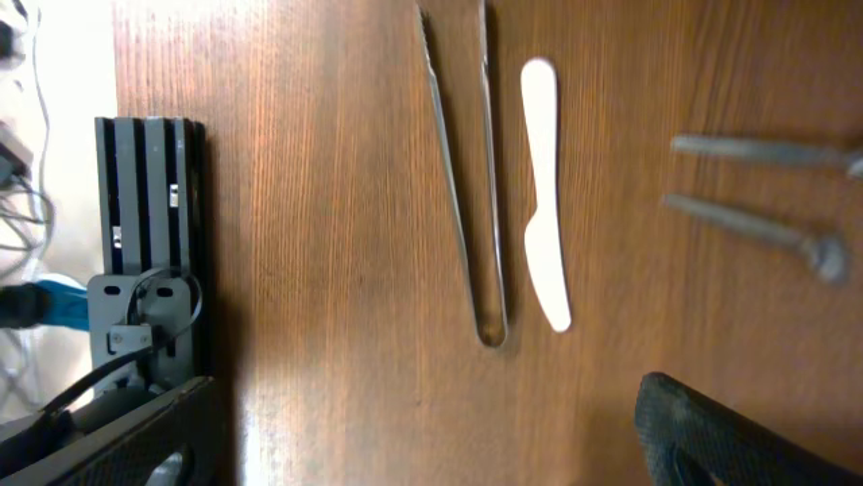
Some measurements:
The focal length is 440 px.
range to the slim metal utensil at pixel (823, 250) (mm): 283
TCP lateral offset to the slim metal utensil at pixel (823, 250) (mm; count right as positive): +256
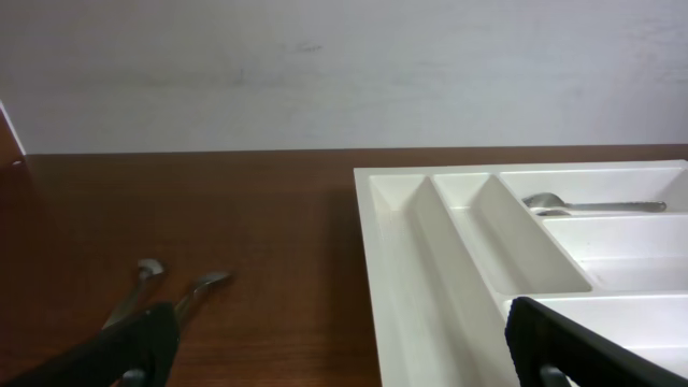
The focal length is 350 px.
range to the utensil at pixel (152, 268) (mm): 353
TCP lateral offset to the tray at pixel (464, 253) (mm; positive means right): +107
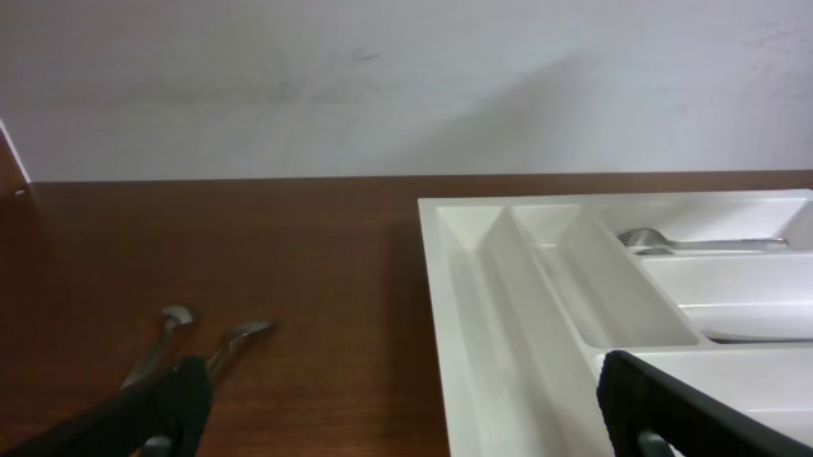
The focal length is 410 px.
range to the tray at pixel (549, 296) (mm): 310
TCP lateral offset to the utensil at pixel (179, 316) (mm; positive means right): -196
